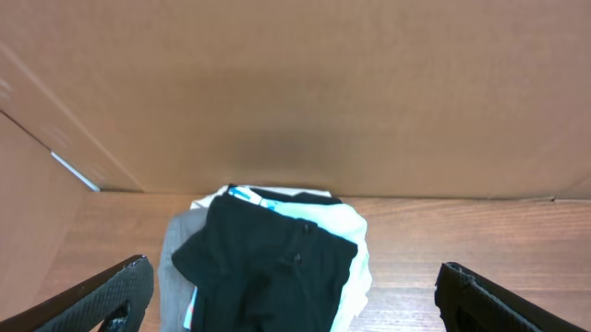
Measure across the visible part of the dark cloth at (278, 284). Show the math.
Real size ≈ 20.8 cm
Edge pixels: (177, 251), (337, 304)
Size in the image = √((337 - 177)² + (304 - 251)²) = 169 px
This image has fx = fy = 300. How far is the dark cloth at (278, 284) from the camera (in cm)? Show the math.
Distance = focal length · real size / size in the image = 300 · 20.8 / 169 = 36.9 cm
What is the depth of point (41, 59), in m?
0.326
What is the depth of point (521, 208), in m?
0.560
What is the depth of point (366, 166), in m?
0.492
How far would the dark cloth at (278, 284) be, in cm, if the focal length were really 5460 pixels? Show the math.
Distance = focal length · real size / size in the image = 5460 · 20.8 / 169 = 672.0 cm
